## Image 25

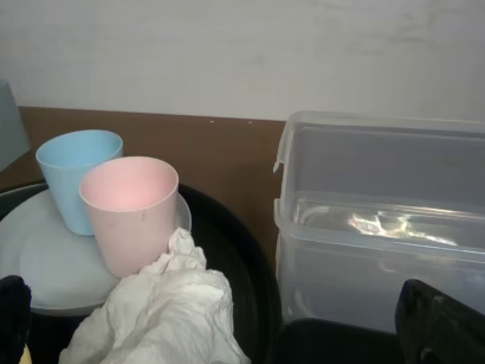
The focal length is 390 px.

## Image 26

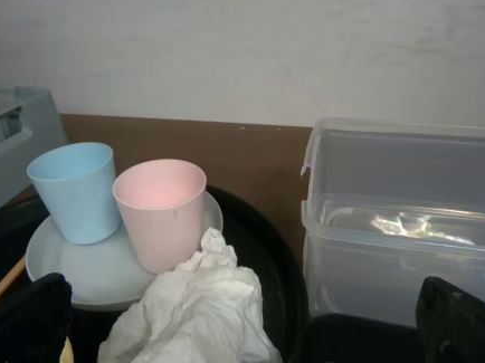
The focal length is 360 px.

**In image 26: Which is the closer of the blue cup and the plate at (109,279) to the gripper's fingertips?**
plate

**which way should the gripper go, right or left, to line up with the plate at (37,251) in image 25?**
left

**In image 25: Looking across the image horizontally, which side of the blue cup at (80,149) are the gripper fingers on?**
right

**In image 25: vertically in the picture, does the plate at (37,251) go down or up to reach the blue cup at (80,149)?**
up

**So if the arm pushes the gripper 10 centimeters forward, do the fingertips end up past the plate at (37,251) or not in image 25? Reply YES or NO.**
NO.

